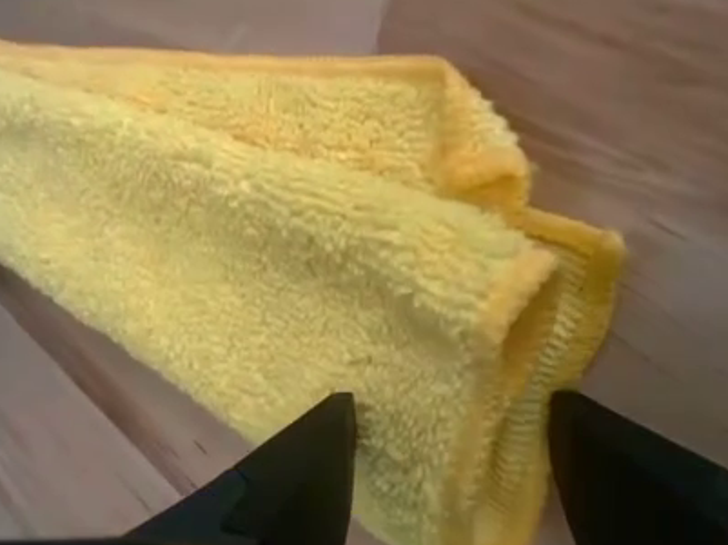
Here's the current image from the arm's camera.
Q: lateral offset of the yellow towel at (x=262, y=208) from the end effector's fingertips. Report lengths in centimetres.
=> Left 4.0 centimeters
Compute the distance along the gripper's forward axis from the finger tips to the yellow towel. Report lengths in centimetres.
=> 2.6 centimeters
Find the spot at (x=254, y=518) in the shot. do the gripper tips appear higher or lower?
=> Higher
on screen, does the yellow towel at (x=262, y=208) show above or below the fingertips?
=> Above
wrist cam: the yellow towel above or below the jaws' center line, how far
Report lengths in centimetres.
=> Up 3.4 centimeters
